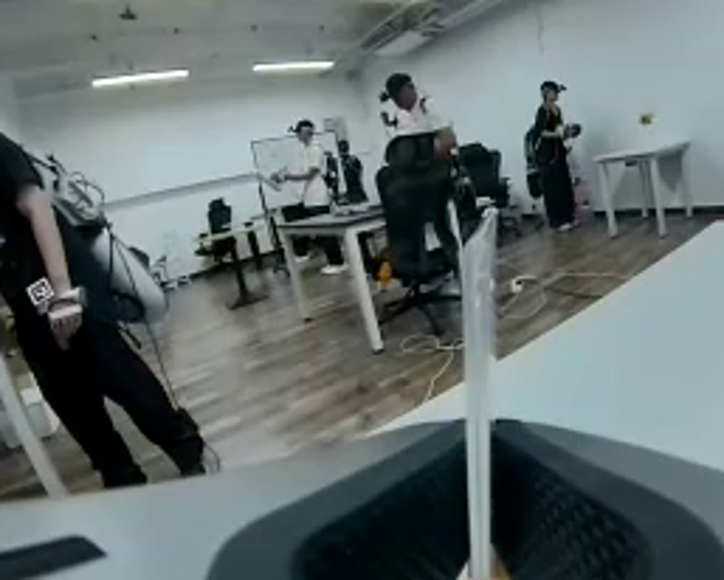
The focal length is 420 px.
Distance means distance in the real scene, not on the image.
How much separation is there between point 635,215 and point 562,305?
8.065 ft

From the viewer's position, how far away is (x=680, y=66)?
9.699 ft

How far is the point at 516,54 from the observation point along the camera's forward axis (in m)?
4.64

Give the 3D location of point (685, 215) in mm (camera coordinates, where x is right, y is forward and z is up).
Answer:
(3235, 3436, 687)

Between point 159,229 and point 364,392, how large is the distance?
5.70m

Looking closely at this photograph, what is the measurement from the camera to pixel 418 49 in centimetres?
630.2

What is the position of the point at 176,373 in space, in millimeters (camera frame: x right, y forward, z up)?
(-1384, 3259, -623)

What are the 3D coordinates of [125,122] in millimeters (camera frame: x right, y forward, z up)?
(-3764, 6263, 2400)

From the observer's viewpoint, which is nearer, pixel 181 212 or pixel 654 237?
pixel 654 237

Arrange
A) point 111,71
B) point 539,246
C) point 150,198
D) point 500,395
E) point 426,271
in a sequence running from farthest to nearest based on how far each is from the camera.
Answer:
point 150,198, point 111,71, point 539,246, point 426,271, point 500,395

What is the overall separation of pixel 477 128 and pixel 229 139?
3970 mm

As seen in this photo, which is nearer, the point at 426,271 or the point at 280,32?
the point at 426,271

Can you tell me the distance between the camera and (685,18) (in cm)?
270.6

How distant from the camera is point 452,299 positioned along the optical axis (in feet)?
10.01

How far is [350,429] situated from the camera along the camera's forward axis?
1.96m

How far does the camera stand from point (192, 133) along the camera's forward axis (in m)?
6.62

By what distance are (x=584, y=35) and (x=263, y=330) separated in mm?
4475

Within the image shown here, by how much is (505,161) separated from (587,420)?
5752 millimetres

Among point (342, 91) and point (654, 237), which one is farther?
point (342, 91)

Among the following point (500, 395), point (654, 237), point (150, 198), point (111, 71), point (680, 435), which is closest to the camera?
point (680, 435)

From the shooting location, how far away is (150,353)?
3921mm

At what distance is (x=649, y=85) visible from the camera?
3.31 meters

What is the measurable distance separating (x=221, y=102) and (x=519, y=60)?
186.30 inches
